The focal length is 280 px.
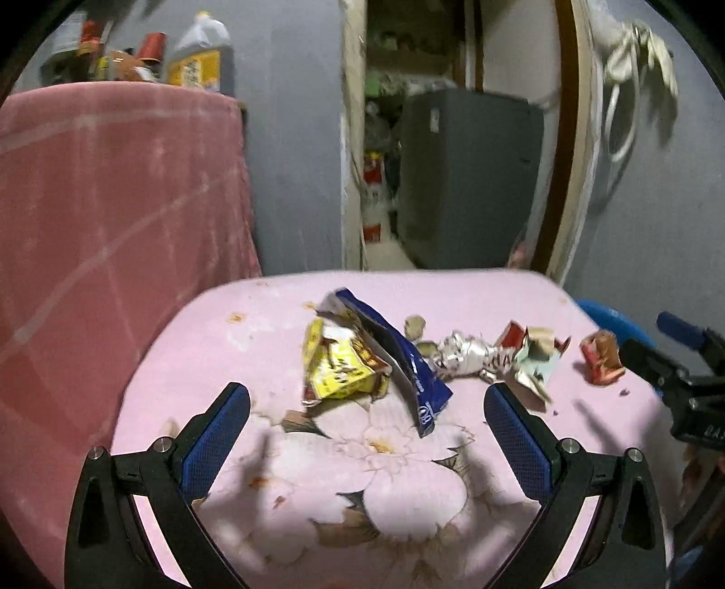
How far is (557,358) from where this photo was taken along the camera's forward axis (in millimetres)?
176

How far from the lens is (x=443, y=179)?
0.93 metres

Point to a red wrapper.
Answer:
(601,356)

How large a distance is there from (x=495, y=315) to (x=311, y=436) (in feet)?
0.64

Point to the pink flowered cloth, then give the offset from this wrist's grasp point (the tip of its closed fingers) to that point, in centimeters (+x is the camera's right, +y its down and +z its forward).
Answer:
[390,494], offset (1.3, 6.0, -1.4)

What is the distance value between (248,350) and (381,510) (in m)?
0.15

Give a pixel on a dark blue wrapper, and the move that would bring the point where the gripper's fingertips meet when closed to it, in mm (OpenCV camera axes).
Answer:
(403, 358), offset (23, -4, 27)

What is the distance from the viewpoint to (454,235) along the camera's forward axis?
3.566ft

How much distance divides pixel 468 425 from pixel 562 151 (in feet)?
3.16

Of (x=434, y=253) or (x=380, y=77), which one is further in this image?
(x=380, y=77)

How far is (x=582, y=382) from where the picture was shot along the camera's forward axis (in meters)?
0.17

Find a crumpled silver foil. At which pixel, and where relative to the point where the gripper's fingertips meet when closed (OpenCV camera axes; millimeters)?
[462,356], offset (68, 0, 50)

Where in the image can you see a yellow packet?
[338,363]

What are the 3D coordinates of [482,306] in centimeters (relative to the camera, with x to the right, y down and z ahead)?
(11.8, 0.1, 26.0)

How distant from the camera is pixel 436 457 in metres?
0.13

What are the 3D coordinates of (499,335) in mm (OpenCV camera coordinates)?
(119, 27, 223)

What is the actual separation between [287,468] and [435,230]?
107.6cm

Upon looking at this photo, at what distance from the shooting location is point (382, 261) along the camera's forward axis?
1415 mm

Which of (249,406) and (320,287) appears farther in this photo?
(320,287)

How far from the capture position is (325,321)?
0.760ft

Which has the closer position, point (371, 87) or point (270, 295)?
point (270, 295)

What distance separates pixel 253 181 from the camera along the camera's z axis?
1.776ft
